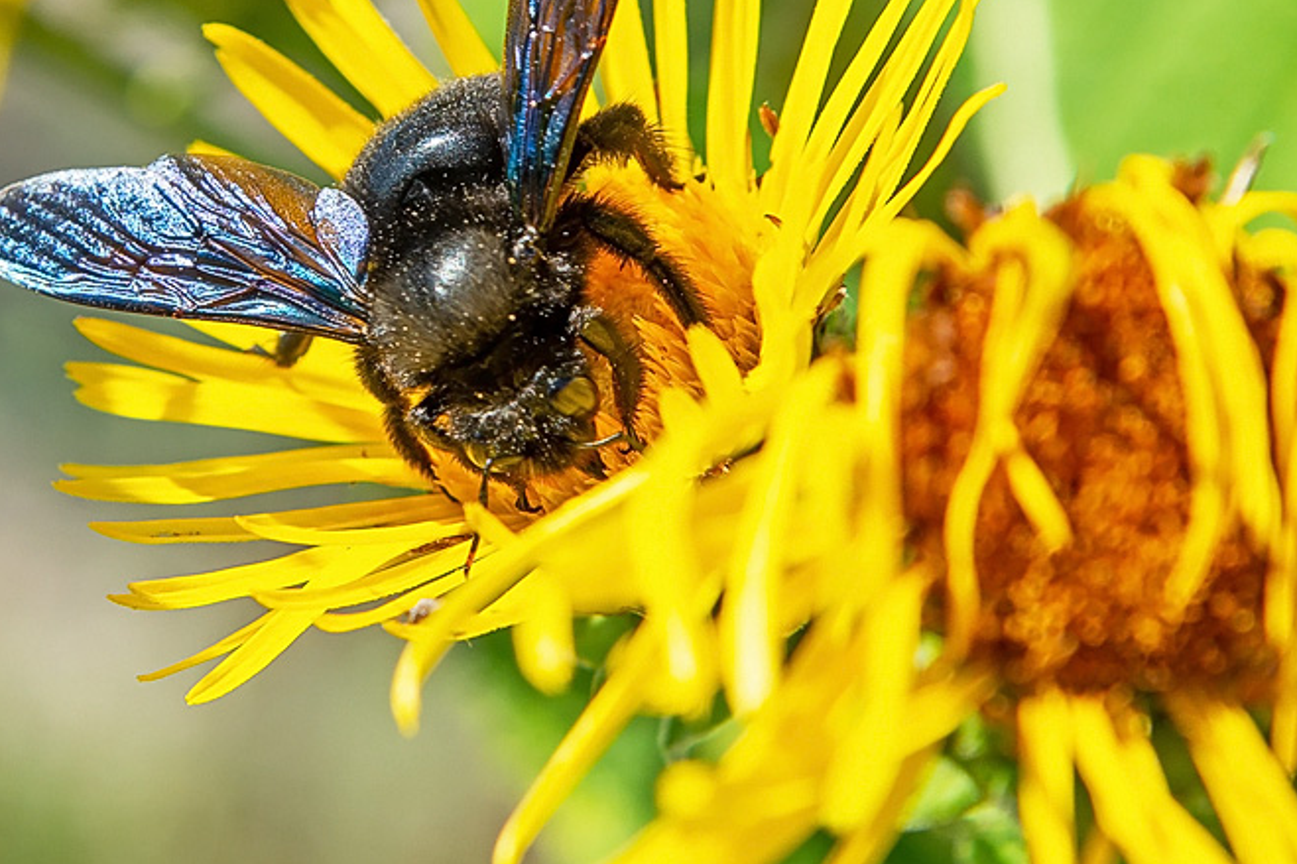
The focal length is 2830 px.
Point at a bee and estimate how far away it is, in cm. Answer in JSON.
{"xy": [422, 217], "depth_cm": 13.4}
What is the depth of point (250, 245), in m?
0.139
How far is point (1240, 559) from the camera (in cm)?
11.1
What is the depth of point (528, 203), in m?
0.133
